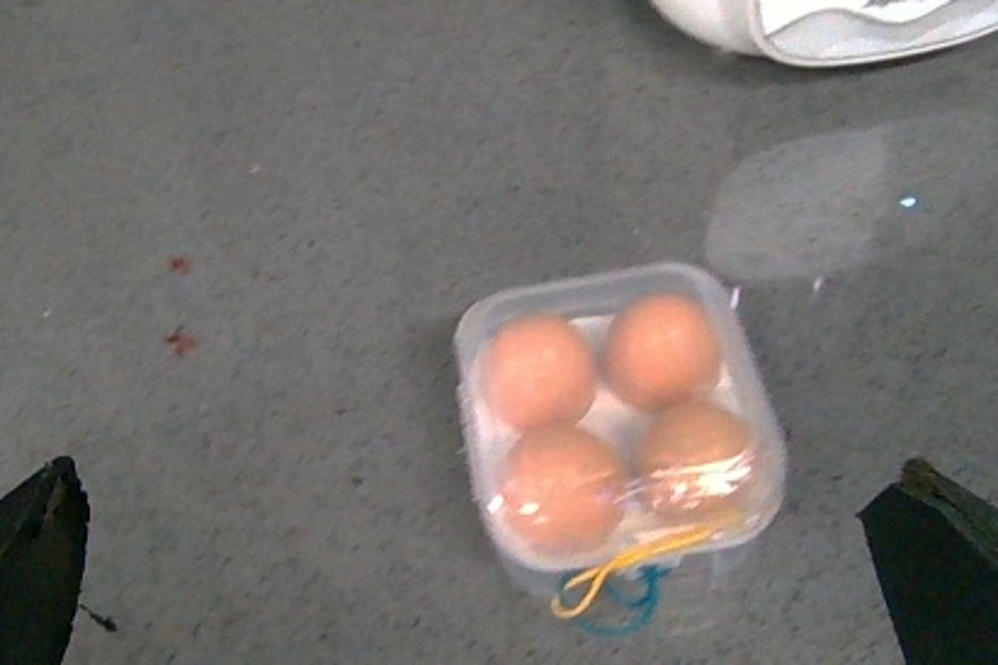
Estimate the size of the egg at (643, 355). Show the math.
Real size ~ 3.9 cm
Opposite edges: (606, 370), (713, 330)
Size in the image = sqrt((713 - 606)**2 + (370 - 330)**2) = 114 px
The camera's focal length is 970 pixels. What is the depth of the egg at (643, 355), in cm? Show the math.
Depth = focal length * real size / size in the image = 970 * 3.9 / 114 = 33.2 cm
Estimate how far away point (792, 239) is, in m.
0.431
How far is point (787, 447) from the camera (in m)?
0.369
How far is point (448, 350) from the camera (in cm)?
41.8
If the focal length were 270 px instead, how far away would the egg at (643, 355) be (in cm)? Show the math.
Depth = focal length * real size / size in the image = 270 * 3.9 / 114 = 9.2 cm
